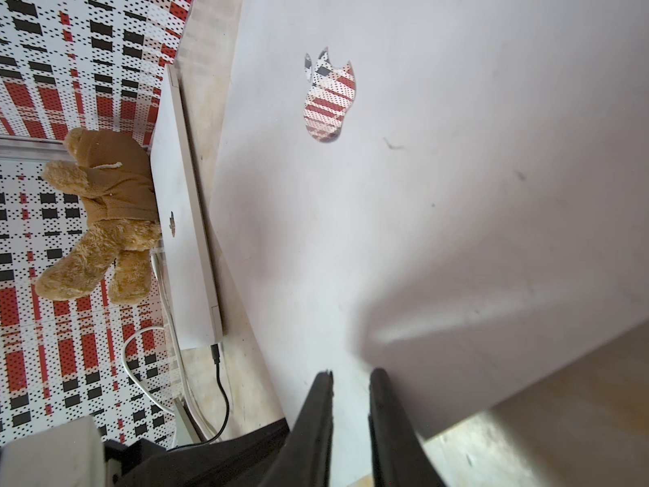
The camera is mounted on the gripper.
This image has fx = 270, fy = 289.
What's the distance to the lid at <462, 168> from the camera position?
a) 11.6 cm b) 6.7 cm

b) 6.7 cm

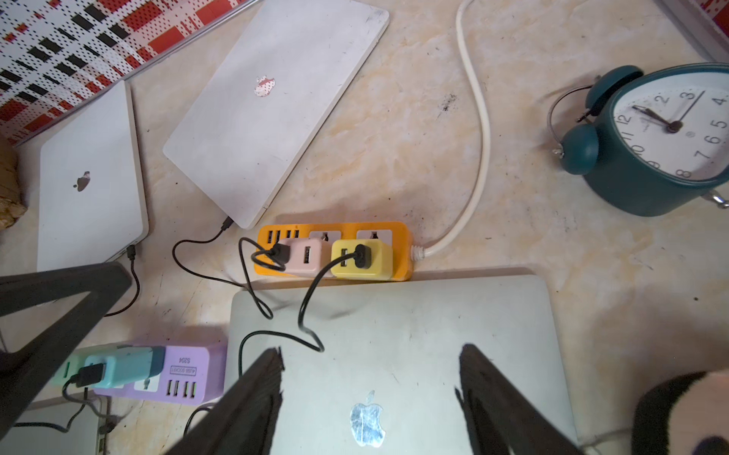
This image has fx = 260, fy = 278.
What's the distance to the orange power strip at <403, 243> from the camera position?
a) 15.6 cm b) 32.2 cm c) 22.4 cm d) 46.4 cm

c) 22.4 cm

